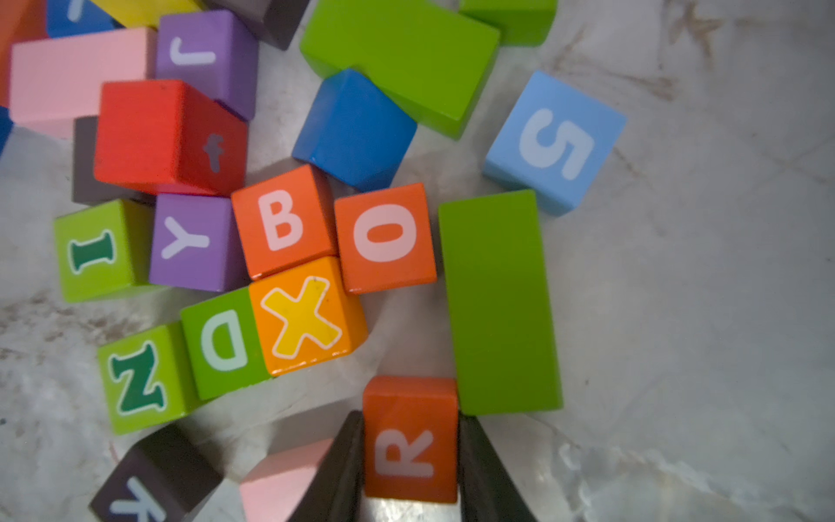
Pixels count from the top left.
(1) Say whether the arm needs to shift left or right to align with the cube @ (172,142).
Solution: For the cube @ (172,142), it's left.
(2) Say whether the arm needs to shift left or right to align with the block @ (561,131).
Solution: For the block @ (561,131), it's right.
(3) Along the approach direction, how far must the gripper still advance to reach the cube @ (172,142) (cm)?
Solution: It's 2.8 cm.
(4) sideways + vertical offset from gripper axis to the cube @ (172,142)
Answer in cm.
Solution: It's 7.1 cm left and 7.8 cm up.
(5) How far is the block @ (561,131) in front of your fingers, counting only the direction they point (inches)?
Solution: About 1.1 in along the axis.
